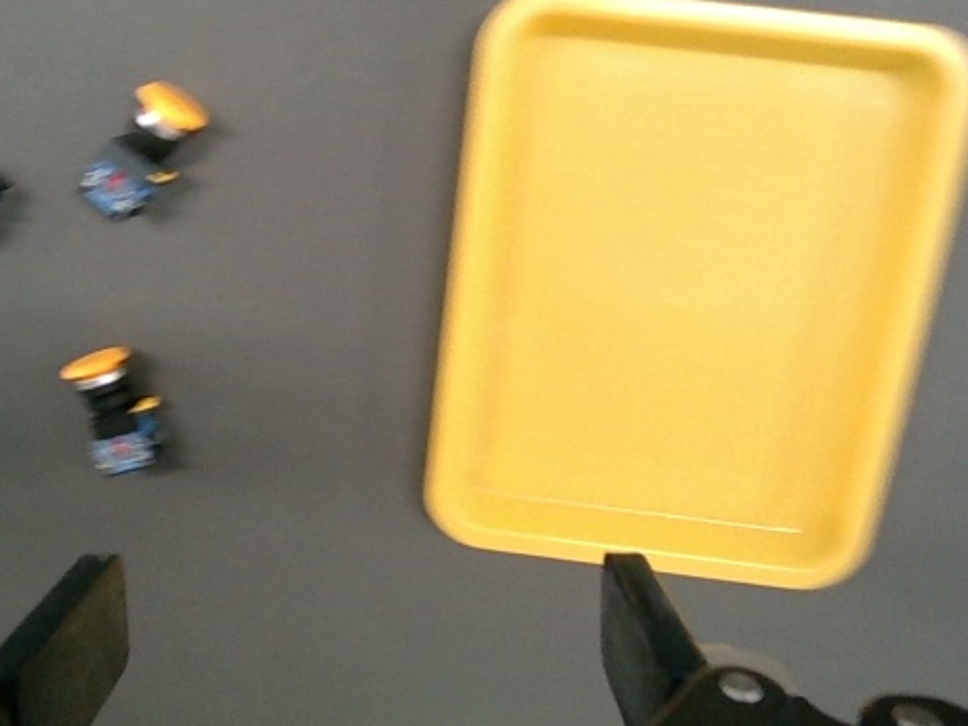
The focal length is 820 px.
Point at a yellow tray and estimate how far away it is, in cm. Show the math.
Position in the image: (703, 280)
Endpoints: (671, 573), (738, 4)
Span in the image = √((738 − 671)² + (573 − 4)²) = 573 px
Physical span ≈ 33.4 cm
Depth = focal length × physical span ÷ span in the image = 820 × 33.4 ÷ 573 = 47.8 cm
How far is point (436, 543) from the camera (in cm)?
54.2
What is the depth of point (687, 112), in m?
0.468
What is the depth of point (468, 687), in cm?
56.3
